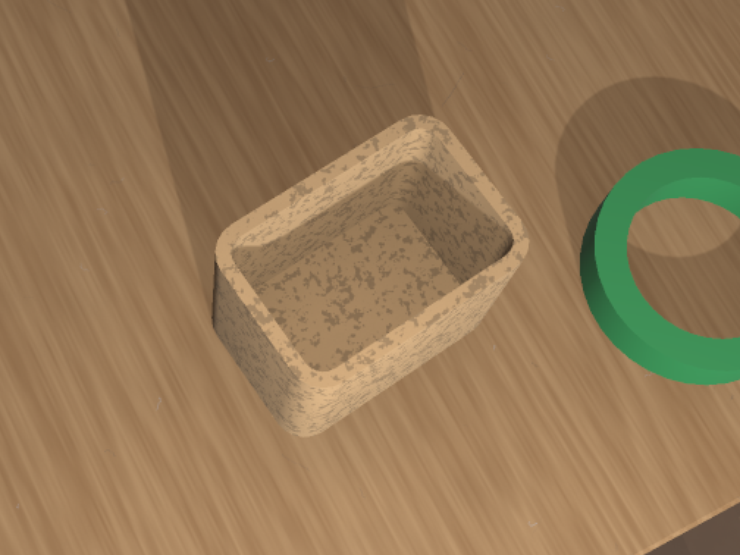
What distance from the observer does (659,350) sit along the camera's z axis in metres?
0.588

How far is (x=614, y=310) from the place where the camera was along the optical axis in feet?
1.942

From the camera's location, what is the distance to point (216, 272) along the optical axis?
52.0 cm

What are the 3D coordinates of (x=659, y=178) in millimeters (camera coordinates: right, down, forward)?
(130, -45, 615)

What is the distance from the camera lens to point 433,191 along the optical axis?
0.574m

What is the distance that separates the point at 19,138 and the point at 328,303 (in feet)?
0.530

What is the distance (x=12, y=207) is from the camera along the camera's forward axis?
59.6cm

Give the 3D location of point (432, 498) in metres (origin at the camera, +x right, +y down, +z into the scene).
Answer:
(0.027, 0.095, 0.578)

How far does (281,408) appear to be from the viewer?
55.6 cm

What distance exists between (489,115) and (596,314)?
0.356 ft

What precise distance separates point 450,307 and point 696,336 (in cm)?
13.5

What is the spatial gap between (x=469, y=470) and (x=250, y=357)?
110 millimetres

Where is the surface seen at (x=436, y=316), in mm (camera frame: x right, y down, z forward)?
(25, 15, 514)

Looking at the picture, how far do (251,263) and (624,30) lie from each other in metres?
0.235

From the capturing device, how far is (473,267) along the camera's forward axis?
584mm

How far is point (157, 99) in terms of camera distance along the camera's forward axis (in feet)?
2.044

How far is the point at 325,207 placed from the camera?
1.821 ft
